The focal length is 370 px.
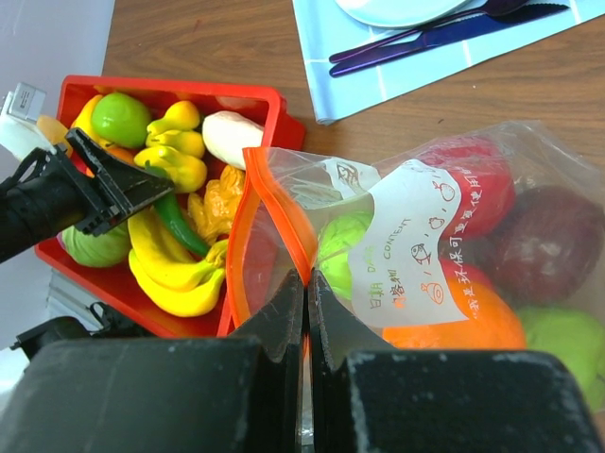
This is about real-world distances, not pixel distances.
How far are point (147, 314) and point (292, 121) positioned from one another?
0.29 meters

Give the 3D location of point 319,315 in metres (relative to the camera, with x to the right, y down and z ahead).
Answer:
(0.002, 0.022, 0.096)

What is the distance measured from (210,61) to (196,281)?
0.31 meters

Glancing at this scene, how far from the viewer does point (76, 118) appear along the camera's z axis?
584 millimetres

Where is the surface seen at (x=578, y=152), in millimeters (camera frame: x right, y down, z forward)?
(213, -64, 292)

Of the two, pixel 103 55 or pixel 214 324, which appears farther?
pixel 103 55

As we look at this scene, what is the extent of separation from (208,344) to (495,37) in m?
0.39

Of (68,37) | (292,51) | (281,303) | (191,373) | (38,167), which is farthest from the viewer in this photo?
(68,37)

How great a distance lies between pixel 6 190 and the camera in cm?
33.0

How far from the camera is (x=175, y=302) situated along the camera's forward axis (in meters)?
0.45

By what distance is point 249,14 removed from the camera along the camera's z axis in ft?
1.58

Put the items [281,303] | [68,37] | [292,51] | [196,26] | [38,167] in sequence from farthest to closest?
[68,37], [196,26], [292,51], [38,167], [281,303]

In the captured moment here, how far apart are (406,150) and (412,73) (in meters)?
0.08

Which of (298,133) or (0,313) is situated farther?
(0,313)

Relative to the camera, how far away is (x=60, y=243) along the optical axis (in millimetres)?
590

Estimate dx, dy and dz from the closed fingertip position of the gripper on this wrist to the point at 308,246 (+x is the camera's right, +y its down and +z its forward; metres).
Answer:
(0.001, -0.013, -0.019)

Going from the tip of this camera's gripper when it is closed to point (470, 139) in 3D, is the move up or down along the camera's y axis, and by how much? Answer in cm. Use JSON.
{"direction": "up", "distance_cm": 10.1}

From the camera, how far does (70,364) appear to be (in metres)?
0.03

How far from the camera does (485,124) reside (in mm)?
329

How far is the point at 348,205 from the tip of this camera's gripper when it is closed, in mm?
43

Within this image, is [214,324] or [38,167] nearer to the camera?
[38,167]

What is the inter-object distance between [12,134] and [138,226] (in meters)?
0.16

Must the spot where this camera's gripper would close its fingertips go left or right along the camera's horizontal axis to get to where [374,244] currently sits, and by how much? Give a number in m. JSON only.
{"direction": "right", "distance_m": 0.031}

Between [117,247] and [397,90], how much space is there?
42.9 centimetres

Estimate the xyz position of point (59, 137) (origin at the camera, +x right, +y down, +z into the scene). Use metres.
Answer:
(-0.361, -0.137, 0.529)

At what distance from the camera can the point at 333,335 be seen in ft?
0.27

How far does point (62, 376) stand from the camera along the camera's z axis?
0.03 metres
